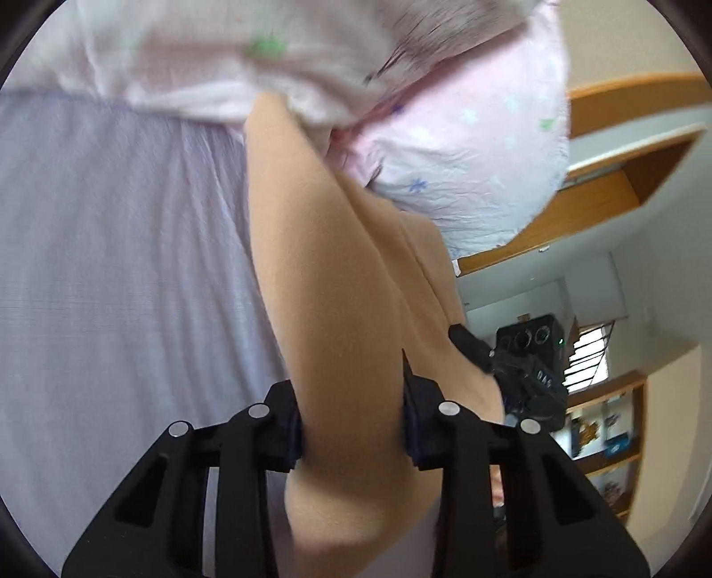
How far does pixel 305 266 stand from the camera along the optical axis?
9.8 centimetres

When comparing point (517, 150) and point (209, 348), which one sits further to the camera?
point (517, 150)

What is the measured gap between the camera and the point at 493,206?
1.169 ft

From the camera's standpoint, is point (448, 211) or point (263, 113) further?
point (448, 211)

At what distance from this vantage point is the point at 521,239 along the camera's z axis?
4.907 feet

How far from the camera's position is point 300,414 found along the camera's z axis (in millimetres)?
83

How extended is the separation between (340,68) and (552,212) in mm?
1804

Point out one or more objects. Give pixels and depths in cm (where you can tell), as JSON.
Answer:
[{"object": "pink printed cloth", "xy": [467, 147], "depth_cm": 25.3}, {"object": "tan garment", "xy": [320, 276]}, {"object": "pale lavender sheet", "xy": [111, 267]}]

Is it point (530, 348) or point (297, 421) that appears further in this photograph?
point (530, 348)

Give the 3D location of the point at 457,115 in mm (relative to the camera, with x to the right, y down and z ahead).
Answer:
(102, -182, 229)

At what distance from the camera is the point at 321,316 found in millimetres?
93

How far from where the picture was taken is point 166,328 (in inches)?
3.47

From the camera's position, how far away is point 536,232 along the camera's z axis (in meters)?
1.439

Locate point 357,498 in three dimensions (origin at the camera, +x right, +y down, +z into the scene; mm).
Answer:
(-1, 71, 73)

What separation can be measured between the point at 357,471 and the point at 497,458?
0.046 meters

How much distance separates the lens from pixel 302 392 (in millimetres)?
86

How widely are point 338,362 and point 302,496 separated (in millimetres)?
53

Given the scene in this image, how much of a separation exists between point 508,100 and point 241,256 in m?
0.311
